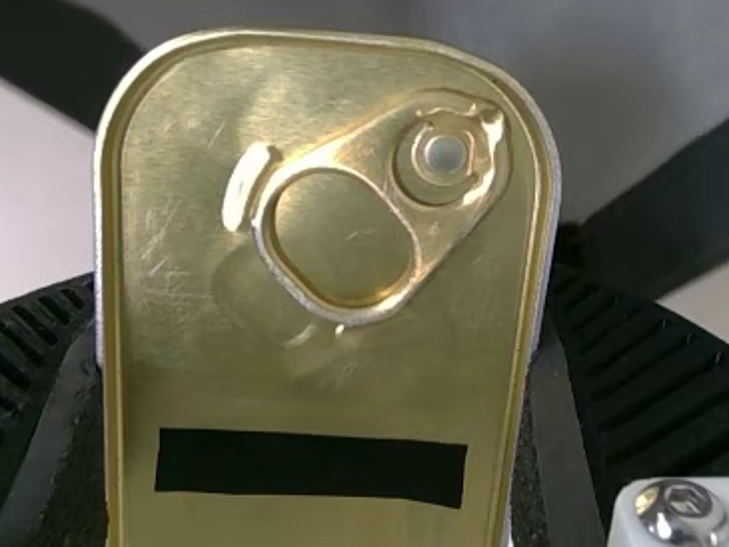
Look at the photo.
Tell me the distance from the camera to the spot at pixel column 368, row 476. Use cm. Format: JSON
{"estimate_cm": 10.1}
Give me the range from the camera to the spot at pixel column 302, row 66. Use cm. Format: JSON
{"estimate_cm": 9.0}
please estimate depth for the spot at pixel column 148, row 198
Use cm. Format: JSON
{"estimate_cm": 9.3}
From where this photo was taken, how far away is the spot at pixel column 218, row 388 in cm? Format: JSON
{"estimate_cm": 9.8}
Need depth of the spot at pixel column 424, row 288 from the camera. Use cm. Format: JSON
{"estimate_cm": 9.6}
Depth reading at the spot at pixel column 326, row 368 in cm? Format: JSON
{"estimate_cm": 9.8}
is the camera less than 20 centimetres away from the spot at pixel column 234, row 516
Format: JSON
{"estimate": true}
